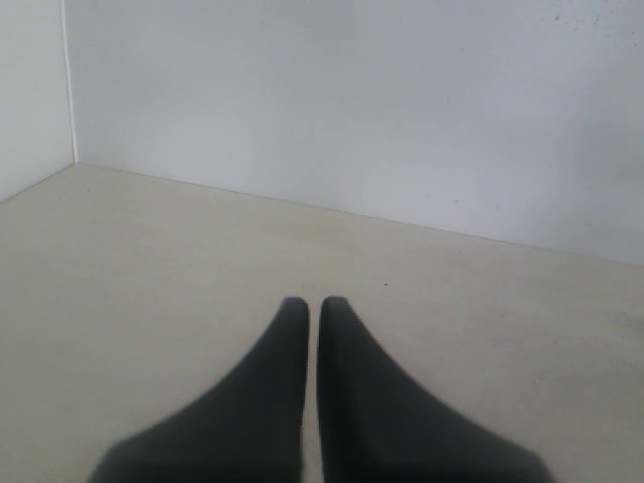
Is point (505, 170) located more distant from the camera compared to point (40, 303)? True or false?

True.

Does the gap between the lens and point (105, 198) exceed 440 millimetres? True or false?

True.

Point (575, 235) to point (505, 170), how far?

134 millimetres.

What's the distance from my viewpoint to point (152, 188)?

719 millimetres.

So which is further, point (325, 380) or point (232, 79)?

Point (232, 79).

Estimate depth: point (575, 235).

672 millimetres.

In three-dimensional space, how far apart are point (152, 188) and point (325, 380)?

672 millimetres.

